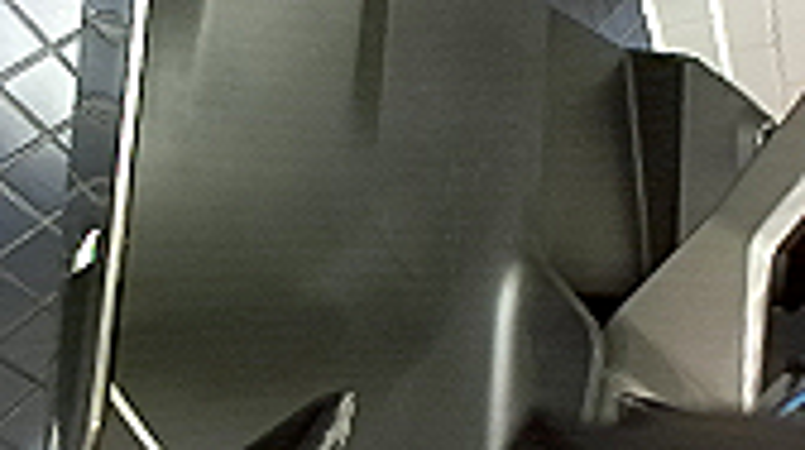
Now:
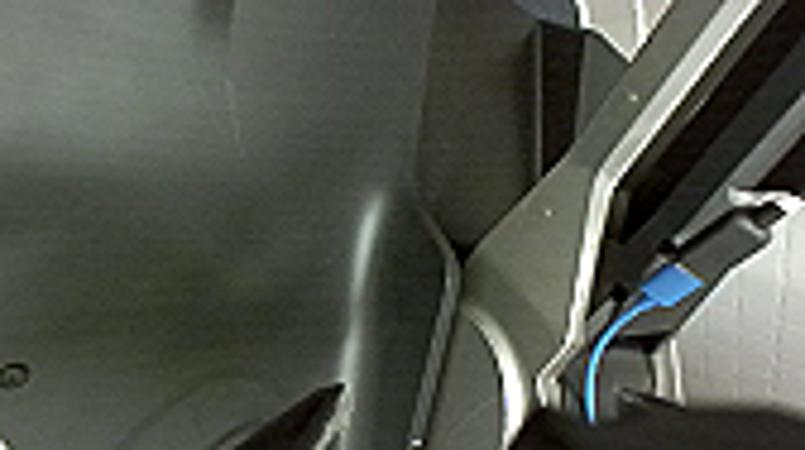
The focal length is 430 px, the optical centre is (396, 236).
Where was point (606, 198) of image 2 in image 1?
[764, 268]
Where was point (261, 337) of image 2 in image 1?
[418, 419]
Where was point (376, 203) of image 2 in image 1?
[510, 275]
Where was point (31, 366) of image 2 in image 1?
out of view
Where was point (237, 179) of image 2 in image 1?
[391, 271]
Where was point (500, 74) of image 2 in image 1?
[597, 112]
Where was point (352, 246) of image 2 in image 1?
[490, 319]
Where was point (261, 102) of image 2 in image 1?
[406, 195]
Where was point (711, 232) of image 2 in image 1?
out of view
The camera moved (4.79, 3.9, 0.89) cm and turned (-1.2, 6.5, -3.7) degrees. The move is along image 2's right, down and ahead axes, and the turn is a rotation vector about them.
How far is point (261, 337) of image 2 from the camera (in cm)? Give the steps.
Match in image 1: (418, 419)
Lens distortion: small
With the camera's turn undone = (418, 419) rotated by (1.2, -6.5, 3.7) degrees = (358, 408)
Parallax in x = 358 - 261 = 97 px
Pixels from centre = 358 - 396 = -38 px
Depth = (focal length · move right - pixels from centre · move ahead) / parallax = (430 · 4.79 - (-38) · 0.89) / 97 = (2059.7 - (-33.82)) / 97 = 2093.52 / 97 = 21.6 cm
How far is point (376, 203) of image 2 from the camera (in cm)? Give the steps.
Match in image 1: (510, 275)
Lens distortion: small
With the camera's turn undone = (510, 275) rotated by (1.2, -6.5, 3.7) degrees = (457, 271)
Parallax in x = 457 - 376 = 81 px
Pixels from centre = 457 - 396 = 61 px
Depth = (focal length · move right - pixels from centre · move ahead) / parallax = (430 · 4.79 - 61 · 0.89) / 81 = (2059.7 - 54.29) / 81 = 2005.41 / 81 = 24.8 cm
